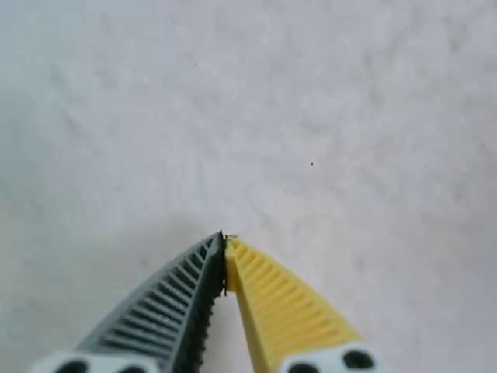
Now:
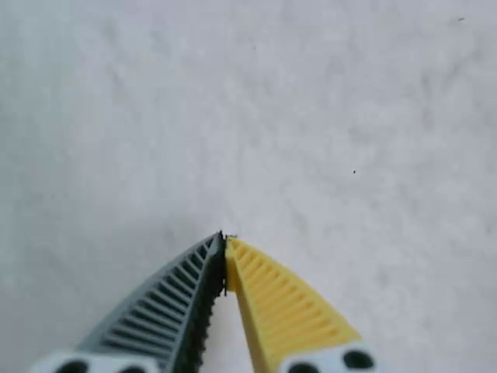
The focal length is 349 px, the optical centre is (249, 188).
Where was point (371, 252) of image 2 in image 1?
[344, 244]
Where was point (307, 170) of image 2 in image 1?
[268, 176]
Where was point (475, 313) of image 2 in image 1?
[460, 287]
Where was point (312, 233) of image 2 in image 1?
[284, 237]
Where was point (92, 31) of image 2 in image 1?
[44, 83]
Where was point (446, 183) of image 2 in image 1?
[407, 162]
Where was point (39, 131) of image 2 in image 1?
[10, 187]
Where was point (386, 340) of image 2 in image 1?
[375, 330]
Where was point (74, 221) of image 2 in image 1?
[55, 267]
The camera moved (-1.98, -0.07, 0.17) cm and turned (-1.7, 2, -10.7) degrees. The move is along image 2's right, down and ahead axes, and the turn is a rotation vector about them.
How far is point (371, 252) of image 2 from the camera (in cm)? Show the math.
In image 1: (344, 244)
Lens distortion: small
Without the rotation = (344, 244) rotated by (1.7, -2, 10.7) degrees = (320, 248)
Parallax in x = 320 − 371 = -51 px
Pixels from centre = 320 − 249 = 71 px
Depth = (focal length × move right − pixels from centre × move ahead) ÷ parallax = (349 × (-1.98) − 71 × 0.17) ÷ (-51) = (-691.02 − 12.07) ÷ (-51) = -703.09 ÷ (-51) = 13.8 cm
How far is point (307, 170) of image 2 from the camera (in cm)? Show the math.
In image 1: (268, 176)
Lens distortion: small
Without the rotation = (268, 176) rotated by (1.7, -2, 10.7) degrees = (259, 168)
Parallax in x = 259 − 307 = -48 px
Pixels from centre = 259 − 249 = 10 px
Depth = (focal length × move right − pixels from centre × move ahead) ÷ parallax = (349 × (-1.98) − 10 × 0.17) ÷ (-48) = (-691.02 − 1.7) ÷ (-48) = -692.72 ÷ (-48) = 14.4 cm
